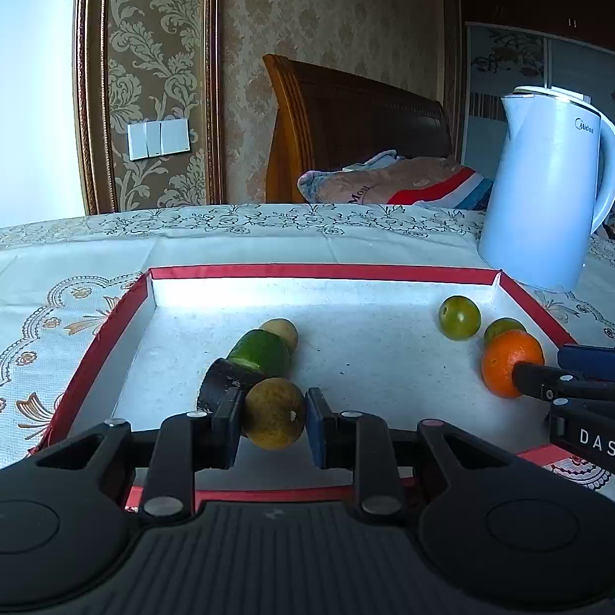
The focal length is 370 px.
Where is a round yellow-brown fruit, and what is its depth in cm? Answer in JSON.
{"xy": [274, 414], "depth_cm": 13.5}
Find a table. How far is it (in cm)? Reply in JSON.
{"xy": [4, 301], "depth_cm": 31.0}
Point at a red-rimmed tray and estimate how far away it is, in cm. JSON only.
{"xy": [97, 341], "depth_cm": 20.8}
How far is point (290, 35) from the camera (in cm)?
106.3
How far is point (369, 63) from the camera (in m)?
1.465
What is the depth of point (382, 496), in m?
0.063
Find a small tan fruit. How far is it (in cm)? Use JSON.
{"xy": [281, 331], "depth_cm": 23.3}
